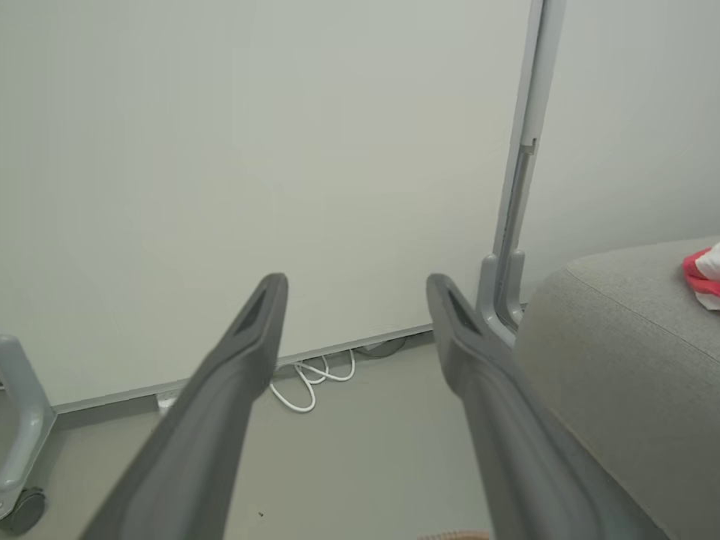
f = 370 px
Give me the range from the camera to the spot at column 715, row 361. Answer: 15.1 inches
What's the 3D distance the spot at column 362, row 213 to the spot at column 715, row 361? Answer: 21.7 inches
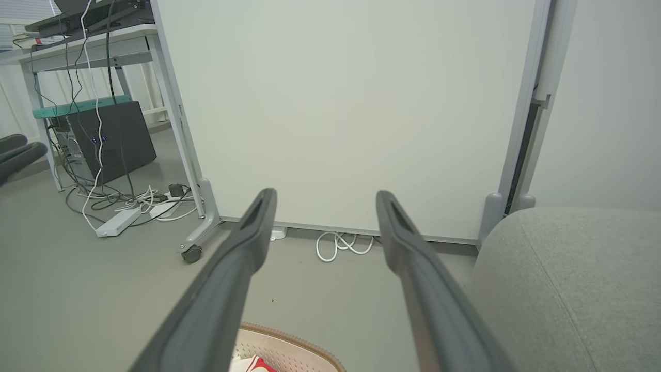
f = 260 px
Give me the range from the camera to the spot at column 575, row 67. Answer: 20.7 inches
What's the 3D distance the spot at column 575, row 67 to the spot at column 260, row 52? Answer: 29.8 inches
